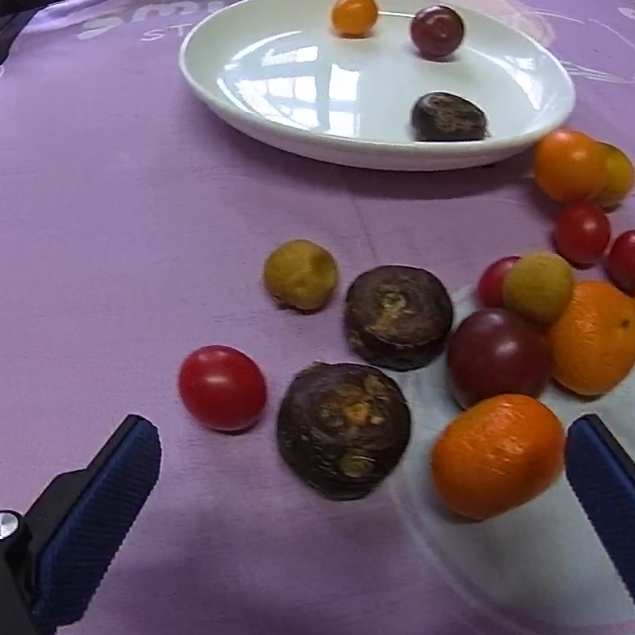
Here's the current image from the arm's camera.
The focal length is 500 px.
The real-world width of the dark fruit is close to 4 cm.
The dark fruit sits 15 cm from the camera.
